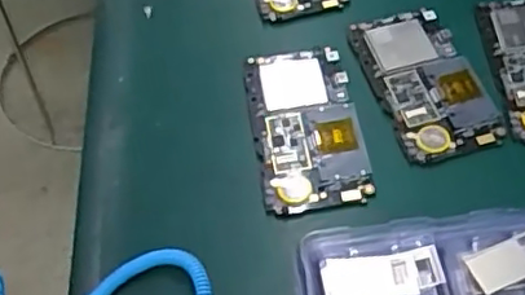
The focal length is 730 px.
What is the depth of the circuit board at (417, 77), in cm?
48.7
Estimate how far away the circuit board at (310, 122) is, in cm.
47.0
